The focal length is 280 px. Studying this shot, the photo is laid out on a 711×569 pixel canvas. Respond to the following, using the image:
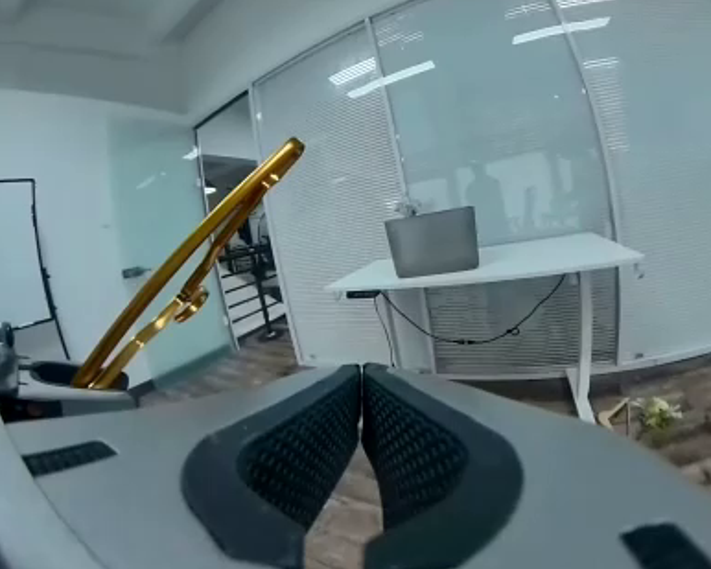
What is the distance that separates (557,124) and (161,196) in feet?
9.646

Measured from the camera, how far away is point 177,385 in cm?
214.9

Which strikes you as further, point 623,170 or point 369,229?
point 369,229

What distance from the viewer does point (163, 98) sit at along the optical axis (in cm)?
202.0

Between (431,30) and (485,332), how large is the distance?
1.783 metres

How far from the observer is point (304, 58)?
1542mm

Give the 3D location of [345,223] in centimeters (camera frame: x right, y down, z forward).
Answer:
(-6.7, -38.7, 175.1)

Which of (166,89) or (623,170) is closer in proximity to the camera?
(623,170)

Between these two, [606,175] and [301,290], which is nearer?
[606,175]

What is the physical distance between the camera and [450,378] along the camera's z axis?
166.0cm

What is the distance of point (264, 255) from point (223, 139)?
124.5cm

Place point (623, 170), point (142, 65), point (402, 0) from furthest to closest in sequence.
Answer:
1. point (142, 65)
2. point (402, 0)
3. point (623, 170)

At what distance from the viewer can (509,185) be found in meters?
1.232

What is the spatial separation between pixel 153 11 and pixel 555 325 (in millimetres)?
4068

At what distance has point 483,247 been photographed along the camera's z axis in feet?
4.458

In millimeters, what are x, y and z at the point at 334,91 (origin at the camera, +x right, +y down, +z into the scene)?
(-151, -1248, 1523)

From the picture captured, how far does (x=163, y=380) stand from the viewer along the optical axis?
214.0 cm

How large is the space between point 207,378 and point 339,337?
4.064ft

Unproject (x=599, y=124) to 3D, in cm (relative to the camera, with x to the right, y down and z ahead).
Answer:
(119.3, -71.0, 91.6)

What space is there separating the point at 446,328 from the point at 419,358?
286 mm

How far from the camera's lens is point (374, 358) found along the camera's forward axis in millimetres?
1927

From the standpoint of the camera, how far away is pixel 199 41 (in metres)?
1.933

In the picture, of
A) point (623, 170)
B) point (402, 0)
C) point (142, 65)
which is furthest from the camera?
point (142, 65)
